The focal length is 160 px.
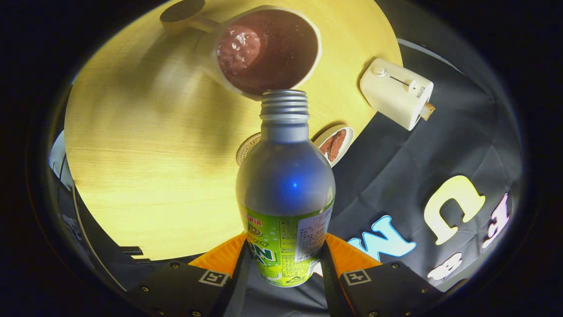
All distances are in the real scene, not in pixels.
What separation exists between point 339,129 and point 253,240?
0.376 metres

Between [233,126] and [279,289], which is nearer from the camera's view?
[233,126]

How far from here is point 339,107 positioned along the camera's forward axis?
1.232ft

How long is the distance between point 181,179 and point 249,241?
0.761 ft

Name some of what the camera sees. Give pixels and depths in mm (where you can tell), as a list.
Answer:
- small white dish [336,143]: 479 mm
- round coaster [248,147]
- white cup [267,49]
- silver metal bottle [285,183]: 77 mm
- dark round disc [181,10]
- round wooden table [133,148]

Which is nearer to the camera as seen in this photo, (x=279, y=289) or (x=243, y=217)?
(x=243, y=217)

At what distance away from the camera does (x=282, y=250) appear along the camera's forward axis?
0.089 m

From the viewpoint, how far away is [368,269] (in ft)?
0.199

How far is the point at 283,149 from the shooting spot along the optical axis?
84 millimetres

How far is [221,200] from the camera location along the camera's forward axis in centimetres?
37.3

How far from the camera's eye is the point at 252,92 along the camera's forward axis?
0.373ft

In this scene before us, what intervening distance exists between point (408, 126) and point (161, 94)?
0.539 meters

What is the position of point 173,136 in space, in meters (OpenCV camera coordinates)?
(-0.164, -0.041, 0.204)

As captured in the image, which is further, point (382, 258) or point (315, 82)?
point (382, 258)

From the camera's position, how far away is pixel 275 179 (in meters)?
0.078

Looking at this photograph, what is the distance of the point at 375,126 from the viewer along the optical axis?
0.606 meters

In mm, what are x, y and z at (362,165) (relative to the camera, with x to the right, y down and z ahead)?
(346, 30, 631)

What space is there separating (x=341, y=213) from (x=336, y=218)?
3.5 cm
